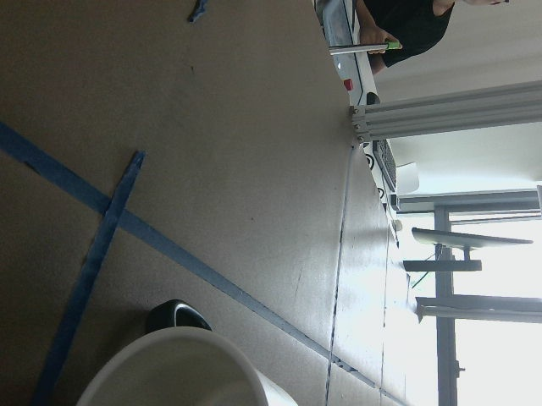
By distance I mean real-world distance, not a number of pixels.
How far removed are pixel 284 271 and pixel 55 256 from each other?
250 millimetres

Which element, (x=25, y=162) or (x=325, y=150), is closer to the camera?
(x=25, y=162)

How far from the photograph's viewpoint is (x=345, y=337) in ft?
1.898

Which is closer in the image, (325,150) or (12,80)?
(12,80)

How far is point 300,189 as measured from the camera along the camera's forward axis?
443 millimetres

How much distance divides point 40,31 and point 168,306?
0.481 ft

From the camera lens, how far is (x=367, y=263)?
2.395ft

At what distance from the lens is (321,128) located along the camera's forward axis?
1.703 ft

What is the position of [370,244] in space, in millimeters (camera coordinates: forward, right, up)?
(770, 195, -79)

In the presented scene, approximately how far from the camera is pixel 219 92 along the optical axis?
29.8cm

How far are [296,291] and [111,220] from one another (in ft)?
0.853

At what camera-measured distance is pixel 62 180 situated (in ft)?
0.575

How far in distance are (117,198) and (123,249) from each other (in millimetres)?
27

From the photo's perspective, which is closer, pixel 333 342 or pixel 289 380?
pixel 289 380

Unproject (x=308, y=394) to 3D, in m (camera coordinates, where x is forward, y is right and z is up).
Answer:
(0.438, 0.042, -0.212)

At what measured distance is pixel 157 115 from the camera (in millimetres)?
234

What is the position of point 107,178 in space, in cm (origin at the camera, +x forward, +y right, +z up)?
(19.8, -8.3, 1.3)

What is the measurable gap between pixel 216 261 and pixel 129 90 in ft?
0.427

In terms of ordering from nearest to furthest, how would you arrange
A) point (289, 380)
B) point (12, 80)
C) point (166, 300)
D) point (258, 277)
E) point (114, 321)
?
point (12, 80) < point (114, 321) < point (166, 300) < point (258, 277) < point (289, 380)

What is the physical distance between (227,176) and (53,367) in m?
0.173

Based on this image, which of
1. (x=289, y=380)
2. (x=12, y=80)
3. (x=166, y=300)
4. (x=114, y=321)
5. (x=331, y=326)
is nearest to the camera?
(x=12, y=80)

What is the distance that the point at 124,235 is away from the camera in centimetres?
20.7

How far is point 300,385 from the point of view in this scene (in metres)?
0.419
